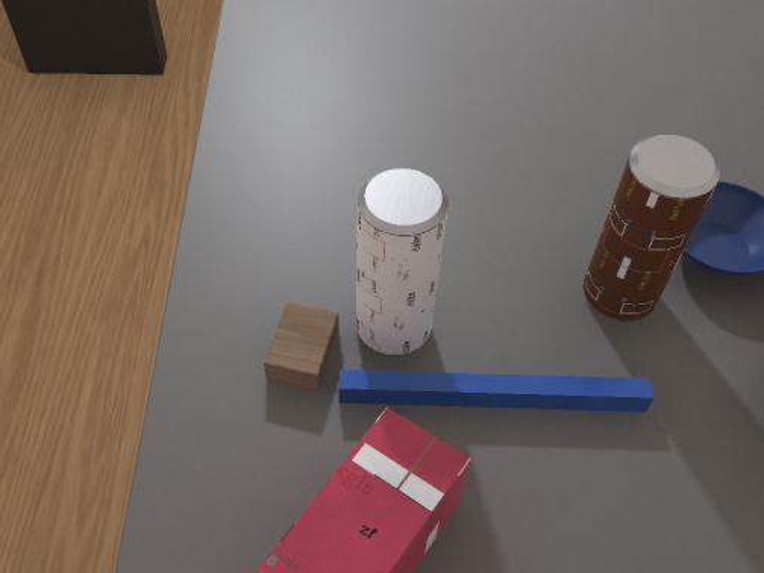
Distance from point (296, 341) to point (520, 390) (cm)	15.1
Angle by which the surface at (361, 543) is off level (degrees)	0
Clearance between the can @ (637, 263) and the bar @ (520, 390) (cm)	5.6
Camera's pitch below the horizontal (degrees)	53
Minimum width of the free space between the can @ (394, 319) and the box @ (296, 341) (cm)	1.2
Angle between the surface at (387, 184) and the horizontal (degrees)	0
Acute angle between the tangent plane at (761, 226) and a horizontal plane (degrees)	49
